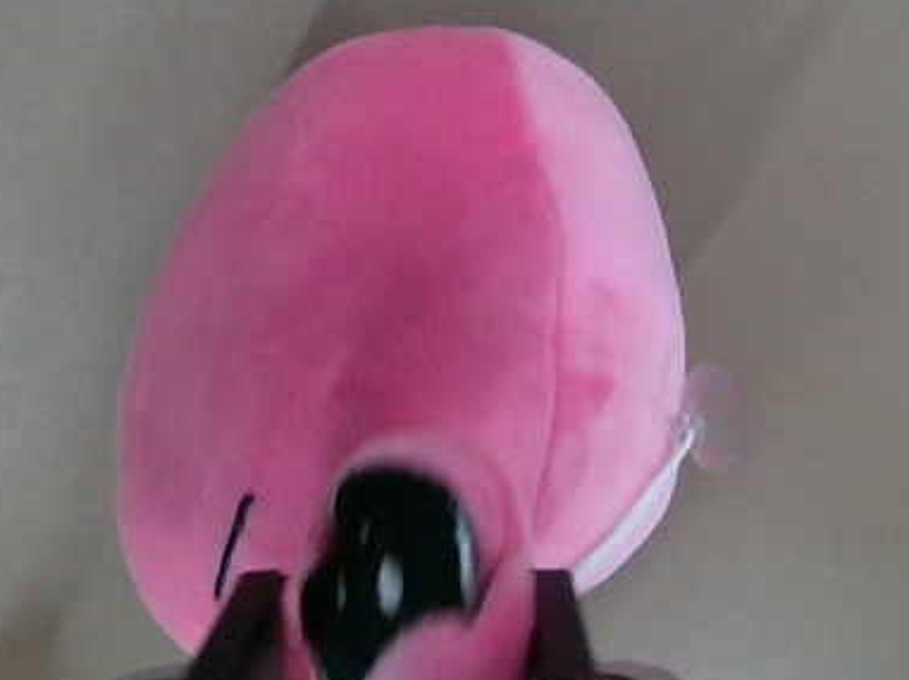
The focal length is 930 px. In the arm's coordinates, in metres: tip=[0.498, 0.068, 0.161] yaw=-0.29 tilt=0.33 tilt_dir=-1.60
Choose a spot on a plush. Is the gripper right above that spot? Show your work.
Plush: at (413, 397)
Spot straight below the gripper: (405, 616)
Error right in the image ≈ 0.004 m
Error up in the image ≈ 0.025 m
Image right, in the arm's axes = (cos(yaw), sin(yaw)) = (cos(-0.29), sin(-0.29)) = (0.958, -0.286)
Image up, in the arm's axes = (-sin(yaw), cos(yaw)) = (0.286, 0.958)
Move = error right × image right + error up × image up = 0.004 × (0.958, -0.286) + 0.025 × (0.286, 0.958) = (0.011, 0.023) m
Goal = tip + move = (0.498, 0.068) + (0.011, 0.023) = (0.509, 0.091) m
Length of the move = √(0.011² + 0.023²) = 0.025 m
Lined up (within 0.02 m)? 0.025 ≥ 0.02, so no
